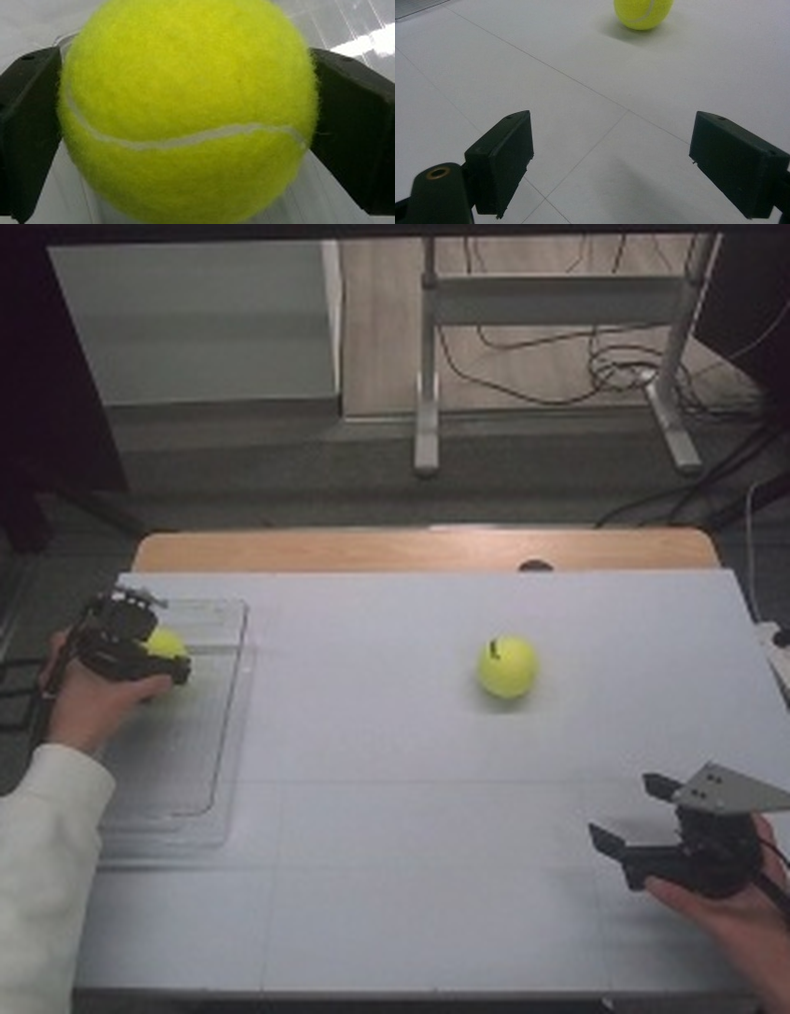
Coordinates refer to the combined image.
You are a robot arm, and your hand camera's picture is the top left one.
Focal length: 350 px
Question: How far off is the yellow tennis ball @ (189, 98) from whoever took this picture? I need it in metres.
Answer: About 0.077 metres

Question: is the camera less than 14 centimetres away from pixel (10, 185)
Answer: Yes

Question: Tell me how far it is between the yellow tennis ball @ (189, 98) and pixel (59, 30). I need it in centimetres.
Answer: About 9.3 centimetres

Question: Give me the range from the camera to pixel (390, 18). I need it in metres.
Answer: About 0.135 metres

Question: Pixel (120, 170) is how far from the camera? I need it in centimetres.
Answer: About 8.1 centimetres

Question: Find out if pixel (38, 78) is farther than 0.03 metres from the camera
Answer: Yes

